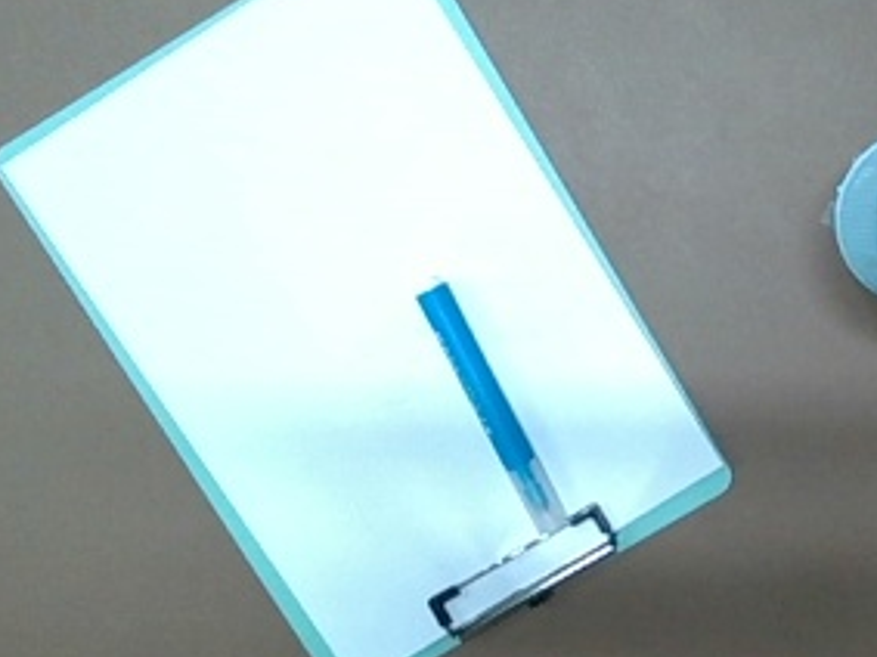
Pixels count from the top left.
(1) Is the white clipboard at 258,249 small enough across to fit a 43 centimetres opening? Reply YES or NO.
Solution: YES
(2) What's the camera depth reading for the blue marker at 484,398? Answer in centimeters. Reply in plain English.
Solution: Depth: 55.4 centimetres.
(3) What's the distance to the white clipboard at 258,249 from the camera position? Answer in centimeters. Reply in plain English.
Solution: Looks like 55.7 centimetres.
